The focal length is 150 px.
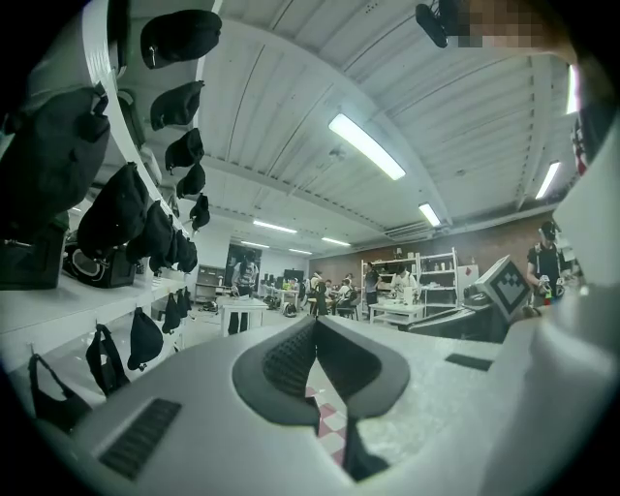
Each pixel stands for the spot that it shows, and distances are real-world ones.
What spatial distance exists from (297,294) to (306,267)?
991 millimetres

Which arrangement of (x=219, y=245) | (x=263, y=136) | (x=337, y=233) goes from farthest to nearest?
(x=337, y=233) → (x=219, y=245) → (x=263, y=136)

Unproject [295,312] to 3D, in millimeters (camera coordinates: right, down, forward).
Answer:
(-474, 2043, 4198)

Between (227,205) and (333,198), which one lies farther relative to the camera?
(227,205)

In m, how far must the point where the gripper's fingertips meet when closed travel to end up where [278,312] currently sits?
4.907

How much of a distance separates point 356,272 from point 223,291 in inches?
169.41

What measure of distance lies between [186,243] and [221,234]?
3879 millimetres

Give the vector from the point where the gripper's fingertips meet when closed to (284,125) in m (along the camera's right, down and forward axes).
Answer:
(-0.336, -1.503, 1.350)

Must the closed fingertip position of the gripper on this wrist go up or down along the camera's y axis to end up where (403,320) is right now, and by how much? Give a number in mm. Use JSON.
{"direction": "down", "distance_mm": 1142}

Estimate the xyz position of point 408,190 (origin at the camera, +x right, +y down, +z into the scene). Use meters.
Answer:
(1.867, -1.064, 2.430)

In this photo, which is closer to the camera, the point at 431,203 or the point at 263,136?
the point at 263,136

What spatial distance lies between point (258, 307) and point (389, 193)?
305.8 centimetres

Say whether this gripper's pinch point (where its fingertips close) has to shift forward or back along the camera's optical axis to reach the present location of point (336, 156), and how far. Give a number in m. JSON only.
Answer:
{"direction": "forward", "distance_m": 1.345}

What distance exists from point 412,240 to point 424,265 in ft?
3.080

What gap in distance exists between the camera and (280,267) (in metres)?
4.751

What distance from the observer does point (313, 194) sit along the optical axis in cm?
291.4

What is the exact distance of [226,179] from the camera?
246.0cm

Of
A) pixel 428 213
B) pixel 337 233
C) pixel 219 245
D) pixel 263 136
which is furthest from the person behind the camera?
pixel 337 233

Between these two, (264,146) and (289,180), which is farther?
(289,180)

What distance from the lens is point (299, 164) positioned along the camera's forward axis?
6.934 ft

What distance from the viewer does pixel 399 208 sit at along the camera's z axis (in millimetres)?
3138

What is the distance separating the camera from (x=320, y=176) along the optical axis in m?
2.388

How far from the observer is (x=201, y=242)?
3747 millimetres

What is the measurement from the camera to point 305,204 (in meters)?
3.335

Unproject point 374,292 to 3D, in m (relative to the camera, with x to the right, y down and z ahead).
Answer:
(1.848, 1.378, 4.002)

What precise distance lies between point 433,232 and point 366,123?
360.9cm

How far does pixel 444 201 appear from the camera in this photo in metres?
2.470
